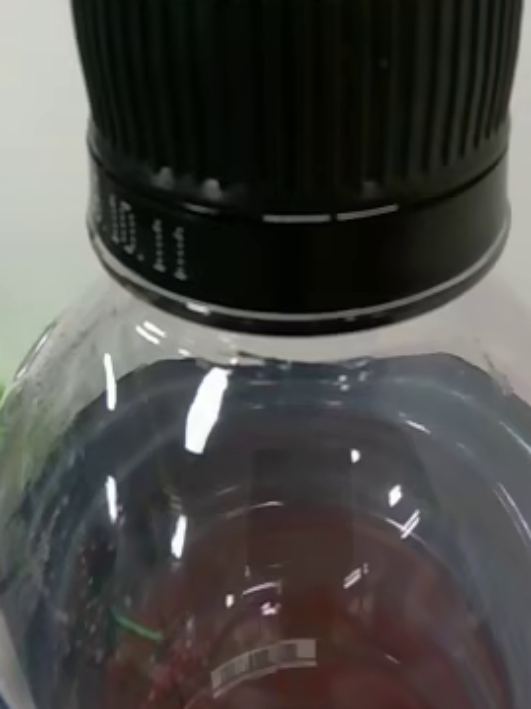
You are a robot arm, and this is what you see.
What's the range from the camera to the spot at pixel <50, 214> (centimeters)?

34.7 centimeters

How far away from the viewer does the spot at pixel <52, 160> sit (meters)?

0.327 meters

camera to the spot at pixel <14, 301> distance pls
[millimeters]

395 millimeters

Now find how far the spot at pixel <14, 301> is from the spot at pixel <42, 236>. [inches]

2.1 inches

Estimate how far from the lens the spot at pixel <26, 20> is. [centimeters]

28.9 centimeters

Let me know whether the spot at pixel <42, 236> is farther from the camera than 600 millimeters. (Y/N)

N

